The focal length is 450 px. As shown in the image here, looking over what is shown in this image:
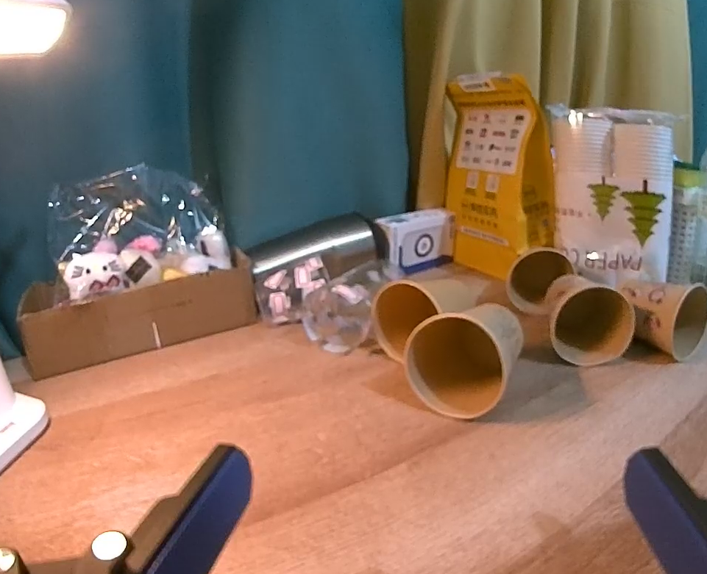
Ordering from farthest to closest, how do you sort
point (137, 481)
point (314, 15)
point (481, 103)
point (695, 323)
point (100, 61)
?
point (481, 103)
point (314, 15)
point (100, 61)
point (695, 323)
point (137, 481)

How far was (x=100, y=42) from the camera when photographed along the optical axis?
0.390m

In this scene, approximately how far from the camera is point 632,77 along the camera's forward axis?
0.727 metres

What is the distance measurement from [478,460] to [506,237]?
0.350 meters

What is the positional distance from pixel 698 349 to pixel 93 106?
67.9 centimetres

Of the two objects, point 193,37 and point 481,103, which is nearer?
point 193,37

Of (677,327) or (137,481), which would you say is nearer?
(137,481)

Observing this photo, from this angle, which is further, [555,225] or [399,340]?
[555,225]

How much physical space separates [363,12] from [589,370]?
0.493m

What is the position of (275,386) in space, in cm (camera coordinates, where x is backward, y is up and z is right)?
(-35.2, -7.8, -6.4)

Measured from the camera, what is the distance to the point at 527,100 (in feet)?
1.545

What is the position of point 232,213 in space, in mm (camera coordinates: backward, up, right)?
(-525, 89, -147)

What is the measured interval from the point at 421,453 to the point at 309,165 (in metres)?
0.388

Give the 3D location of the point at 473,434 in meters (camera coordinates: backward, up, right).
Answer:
(-0.274, -0.096, 0.077)

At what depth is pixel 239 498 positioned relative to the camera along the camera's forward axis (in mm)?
101

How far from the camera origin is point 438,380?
32.1 centimetres

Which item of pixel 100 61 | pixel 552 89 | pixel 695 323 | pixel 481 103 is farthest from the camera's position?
pixel 552 89

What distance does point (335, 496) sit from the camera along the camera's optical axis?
0.759 ft

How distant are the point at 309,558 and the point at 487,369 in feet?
0.672

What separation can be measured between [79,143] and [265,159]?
0.226 metres

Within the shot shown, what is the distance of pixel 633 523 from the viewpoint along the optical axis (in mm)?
179

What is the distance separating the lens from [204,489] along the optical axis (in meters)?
0.088

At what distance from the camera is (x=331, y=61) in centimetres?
50.3
